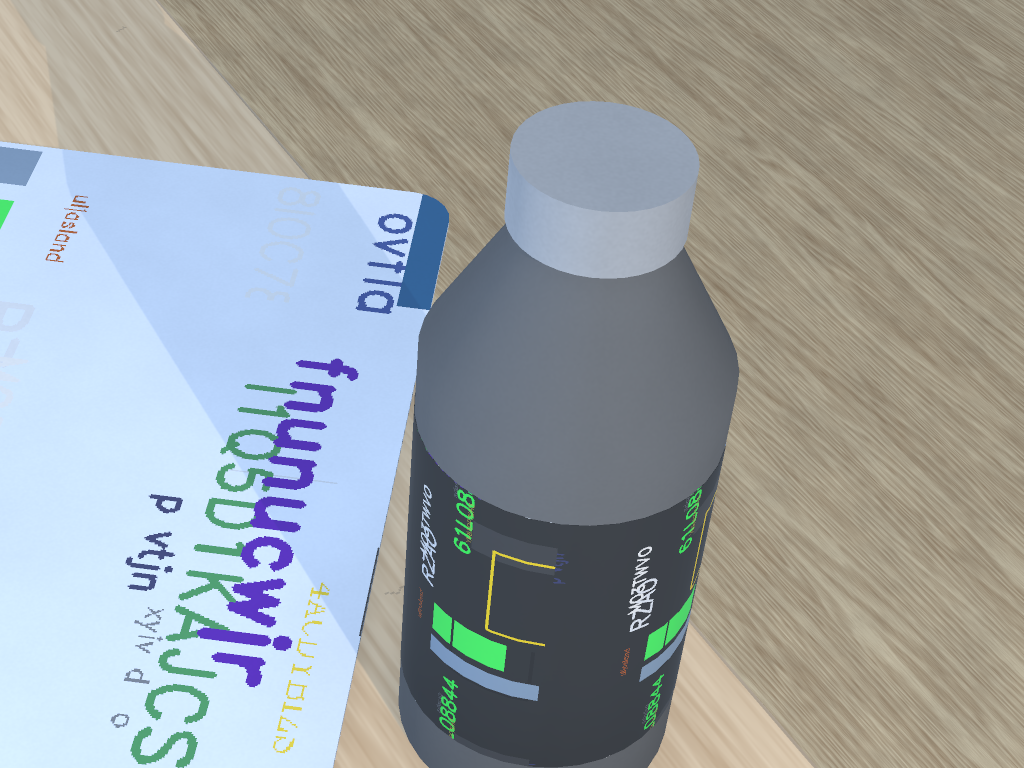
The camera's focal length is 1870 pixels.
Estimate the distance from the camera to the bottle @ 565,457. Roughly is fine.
It's 30 centimeters away.
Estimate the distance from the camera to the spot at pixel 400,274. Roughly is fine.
It's 49 centimeters away.
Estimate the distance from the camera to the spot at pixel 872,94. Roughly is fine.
It's 221 centimeters away.
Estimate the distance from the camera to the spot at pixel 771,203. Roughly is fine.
It's 203 centimeters away.
